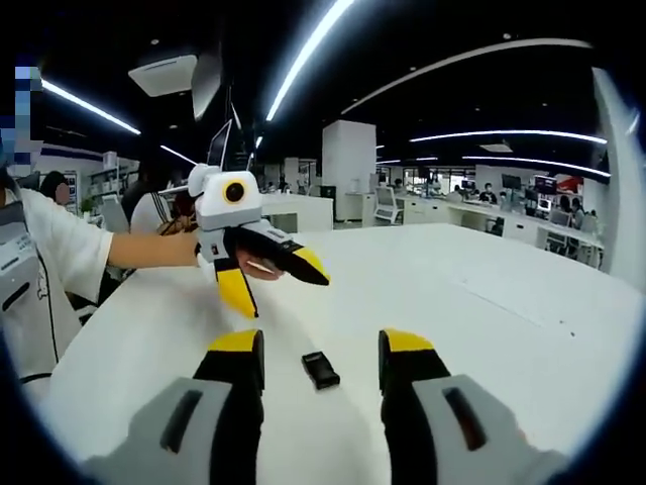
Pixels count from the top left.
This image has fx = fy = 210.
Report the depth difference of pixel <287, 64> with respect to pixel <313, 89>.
approximately -0.98 m
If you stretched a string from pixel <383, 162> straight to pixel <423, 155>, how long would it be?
approximately 1.21 m
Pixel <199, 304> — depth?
approximately 0.25 m
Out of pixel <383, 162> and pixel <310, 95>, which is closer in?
pixel <310, 95>
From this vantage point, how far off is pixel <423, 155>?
approximately 5.01 m
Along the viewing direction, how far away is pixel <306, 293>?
approximately 0.30 m
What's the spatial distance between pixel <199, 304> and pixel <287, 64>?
approximately 3.42 m
